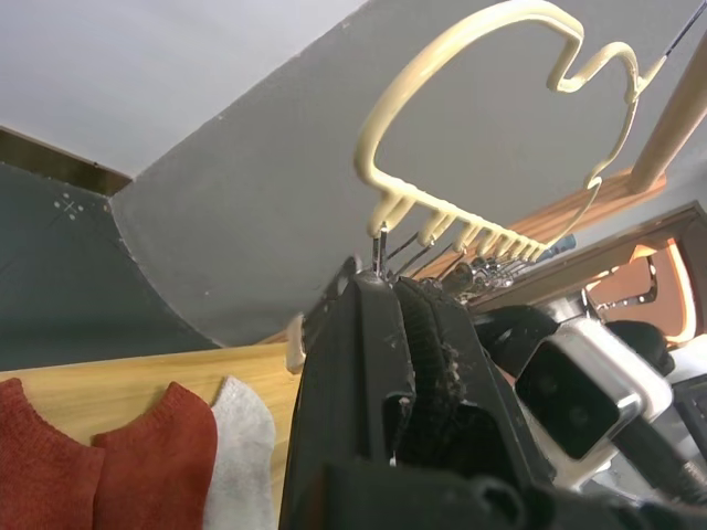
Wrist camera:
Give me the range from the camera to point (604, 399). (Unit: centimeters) 15.2 cm
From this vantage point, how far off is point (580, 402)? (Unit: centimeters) 15.8 cm
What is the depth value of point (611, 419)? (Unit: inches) 5.9 in
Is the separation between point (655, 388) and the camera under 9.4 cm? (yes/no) no
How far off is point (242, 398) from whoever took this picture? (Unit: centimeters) 38.2 cm
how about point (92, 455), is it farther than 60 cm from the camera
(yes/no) no
